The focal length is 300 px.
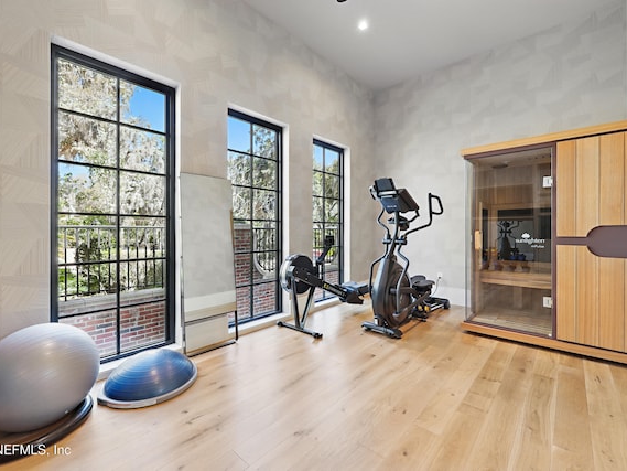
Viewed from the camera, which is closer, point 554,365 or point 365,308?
point 554,365

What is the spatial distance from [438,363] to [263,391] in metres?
1.56

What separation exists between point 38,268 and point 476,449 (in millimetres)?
2967

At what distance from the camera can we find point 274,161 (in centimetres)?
396

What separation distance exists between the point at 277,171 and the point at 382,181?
4.54ft

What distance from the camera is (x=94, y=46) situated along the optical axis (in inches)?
90.5

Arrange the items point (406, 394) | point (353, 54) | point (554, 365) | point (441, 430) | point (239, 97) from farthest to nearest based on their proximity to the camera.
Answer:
point (353, 54) > point (239, 97) > point (554, 365) > point (406, 394) > point (441, 430)

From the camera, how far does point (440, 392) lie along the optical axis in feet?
7.32

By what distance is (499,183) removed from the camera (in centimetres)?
361

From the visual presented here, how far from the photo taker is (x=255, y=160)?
3722 millimetres

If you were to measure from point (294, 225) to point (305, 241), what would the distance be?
302mm

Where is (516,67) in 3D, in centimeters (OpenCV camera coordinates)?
(283, -234, 433)

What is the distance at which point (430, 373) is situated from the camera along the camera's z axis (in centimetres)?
253

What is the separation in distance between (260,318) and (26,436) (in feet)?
7.59

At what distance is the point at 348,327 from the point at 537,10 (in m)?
4.46

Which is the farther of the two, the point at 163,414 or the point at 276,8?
the point at 276,8

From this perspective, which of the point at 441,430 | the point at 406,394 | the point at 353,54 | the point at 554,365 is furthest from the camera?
the point at 353,54

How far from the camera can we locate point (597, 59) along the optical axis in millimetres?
3793

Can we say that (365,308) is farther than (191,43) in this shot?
Yes

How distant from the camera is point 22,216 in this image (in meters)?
1.97

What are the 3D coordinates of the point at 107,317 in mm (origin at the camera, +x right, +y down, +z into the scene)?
(-1749, 692, 2494)

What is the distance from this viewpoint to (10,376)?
155 cm

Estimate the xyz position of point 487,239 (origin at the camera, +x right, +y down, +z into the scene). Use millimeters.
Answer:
(2066, 53, 3671)
